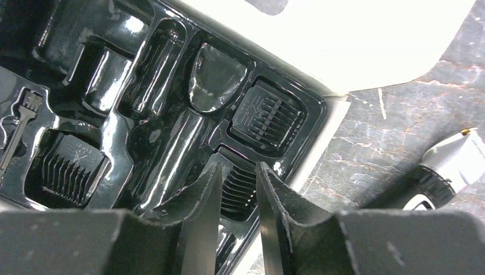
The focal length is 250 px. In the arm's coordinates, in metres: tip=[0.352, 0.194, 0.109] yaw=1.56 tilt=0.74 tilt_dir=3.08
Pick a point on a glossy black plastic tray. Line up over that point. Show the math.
Glossy black plastic tray: at (150, 100)
Going straight down, the gripper lands at: (237, 151)
Offset right in the image ≈ -0.066 m
Offset up in the image ≈ 0.040 m
Image right, in the arm's axes = (cos(yaw), sin(yaw)) = (cos(1.56), sin(1.56)) = (0.011, 1.000)
Image up, in the arm's axes = (-sin(yaw), cos(yaw)) = (-1.000, 0.011)
Move = offset right · image right + offset up · image up = -0.066 · (0.011, 1.000) + 0.040 · (-1.000, 0.011) = (-0.041, -0.066) m
Goal = tip + move = (0.352, 0.194) + (-0.041, -0.066) = (0.311, 0.128) m
Distance to move = √((-0.041)² + (-0.066)²) = 0.078 m
Lined up already (within 0.02 m)? 0.078 ≥ 0.02, so no
